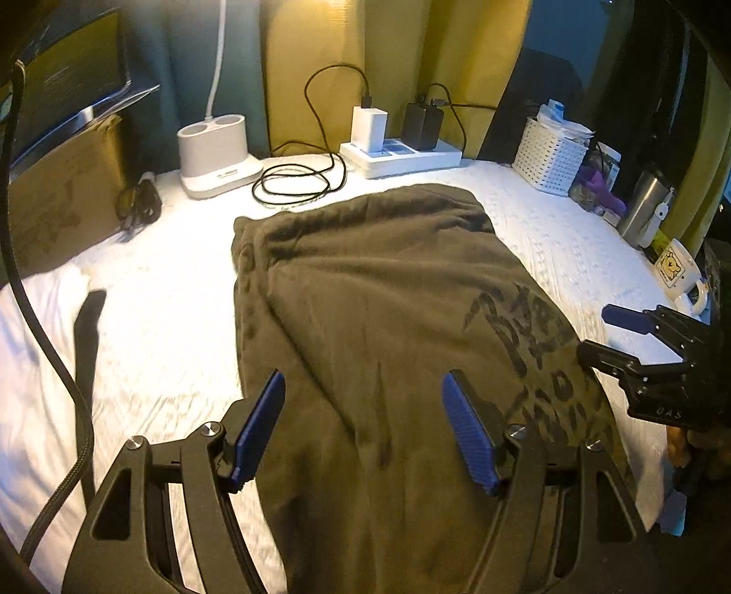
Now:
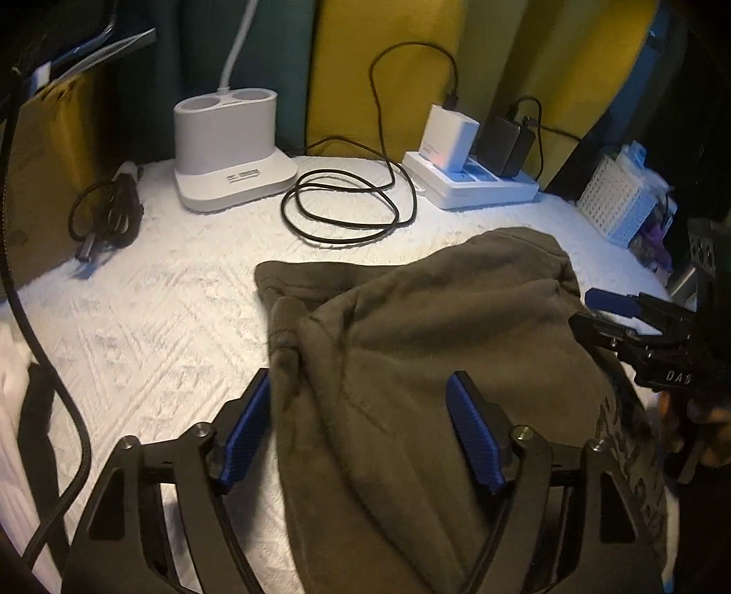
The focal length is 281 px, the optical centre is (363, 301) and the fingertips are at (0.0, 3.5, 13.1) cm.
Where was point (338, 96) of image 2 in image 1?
[287, 112]
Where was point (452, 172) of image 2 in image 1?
[373, 151]
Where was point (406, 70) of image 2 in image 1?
[333, 86]
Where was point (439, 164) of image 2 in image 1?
[363, 148]
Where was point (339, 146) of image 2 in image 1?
[295, 148]
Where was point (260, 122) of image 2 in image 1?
[235, 137]
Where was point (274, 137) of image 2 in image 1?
[247, 147]
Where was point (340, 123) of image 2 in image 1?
[293, 131]
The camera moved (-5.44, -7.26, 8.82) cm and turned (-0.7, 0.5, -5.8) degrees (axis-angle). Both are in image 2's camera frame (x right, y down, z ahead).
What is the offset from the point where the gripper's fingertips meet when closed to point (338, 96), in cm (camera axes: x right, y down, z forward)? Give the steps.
Match in image 1: (287, 112)
Lens distortion: too large to triangulate
Depth ≈ 21.3 cm
Right of the camera ≈ -2.4 cm
Down from the camera ≈ -19.5 cm
Offset = (right, down, depth) - fingertips = (-2.4, -19.5, 21.3) - (0.0, 3.5, 13.1) = (-2.4, -23.0, 8.2) cm
Between the fingers? no
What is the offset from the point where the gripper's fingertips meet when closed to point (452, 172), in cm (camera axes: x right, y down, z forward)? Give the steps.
Match in image 1: (373, 151)
Lens distortion: too large to triangulate
Depth ≈ 23.9 cm
Right of the camera ≈ 8.6 cm
Down from the camera ≈ -12.4 cm
Offset = (right, down, depth) - fingertips = (8.6, -12.4, 23.9) - (0.0, 3.5, 13.1) = (8.6, -15.9, 10.8) cm
Between the fingers? no
